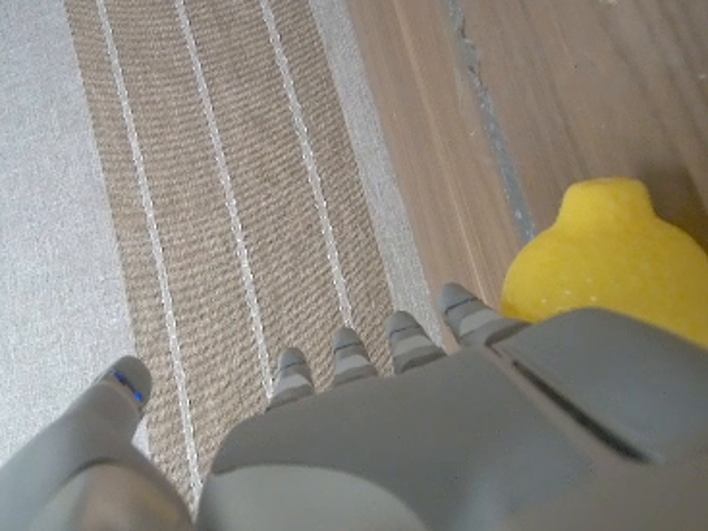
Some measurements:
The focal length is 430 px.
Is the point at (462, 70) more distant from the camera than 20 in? Nope.
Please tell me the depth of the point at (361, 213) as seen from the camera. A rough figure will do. Its depth is about 20 in.
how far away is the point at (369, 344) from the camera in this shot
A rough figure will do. Depth: 19 in.
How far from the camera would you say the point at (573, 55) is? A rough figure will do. Around 8 in.
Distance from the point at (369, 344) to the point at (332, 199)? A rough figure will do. Straight line: 6 in.
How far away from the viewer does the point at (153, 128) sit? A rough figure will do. The point at (153, 128) sits about 20 in away.
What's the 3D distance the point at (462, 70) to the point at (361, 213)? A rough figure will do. They're about 9 in apart.
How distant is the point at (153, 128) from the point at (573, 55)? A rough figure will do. Roughly 18 in.
